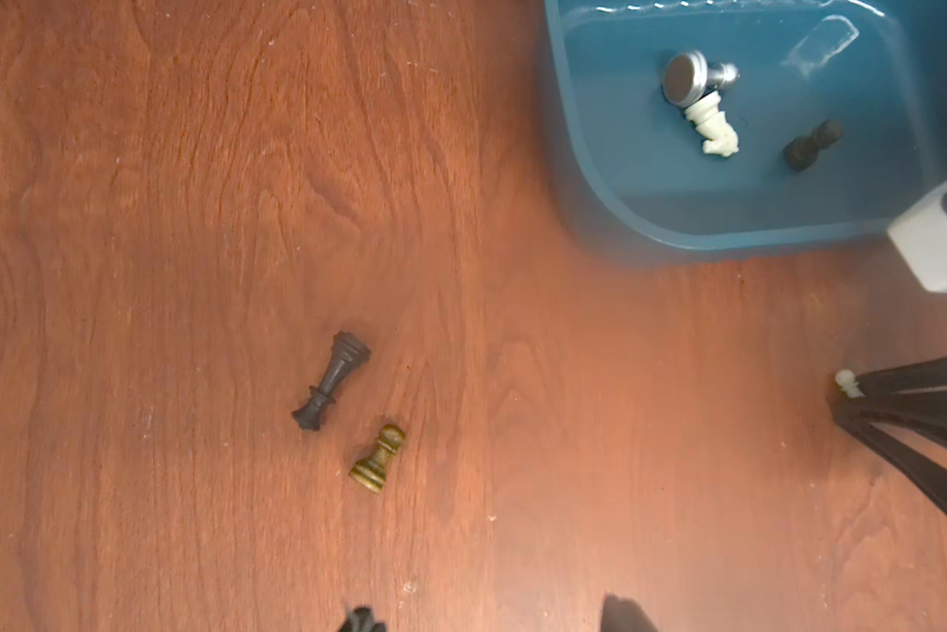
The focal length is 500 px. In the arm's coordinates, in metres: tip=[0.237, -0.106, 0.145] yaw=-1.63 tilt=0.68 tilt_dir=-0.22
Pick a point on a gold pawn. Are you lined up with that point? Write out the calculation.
Gold pawn: at (372, 467)
Going straight down, the gripper lands at: (463, 508)
Error right in the image ~ -0.040 m
Error up in the image ~ 0.019 m
Image right, in the arm's axes = (cos(yaw), sin(yaw)) = (cos(-1.63), sin(-1.63)) = (-0.059, -0.998)
Image up, in the arm's axes = (-sin(yaw), cos(yaw)) = (0.998, -0.059)
Move = error right * image right + error up * image up = -0.040 * (-0.059, -0.998) + 0.019 * (0.998, -0.059) = (0.021, 0.039) m
Target = tip + move = (0.237, -0.106) + (0.021, 0.039) = (0.258, -0.067) m
Length of the move = sqrt(0.021**2 + 0.039**2) = 0.044 m
Lined up (within 0.02 m)? 0.044 >= 0.02, so no
